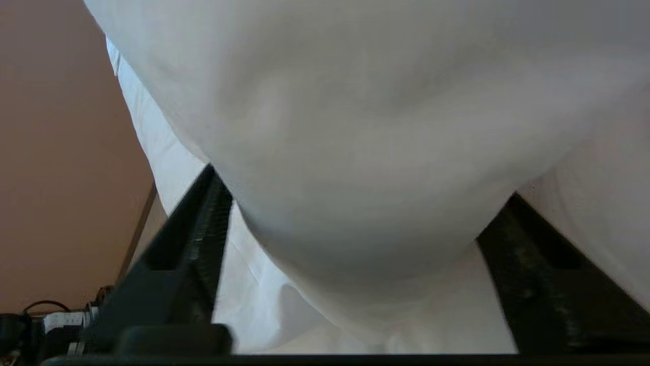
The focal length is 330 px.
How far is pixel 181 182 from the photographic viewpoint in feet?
1.088
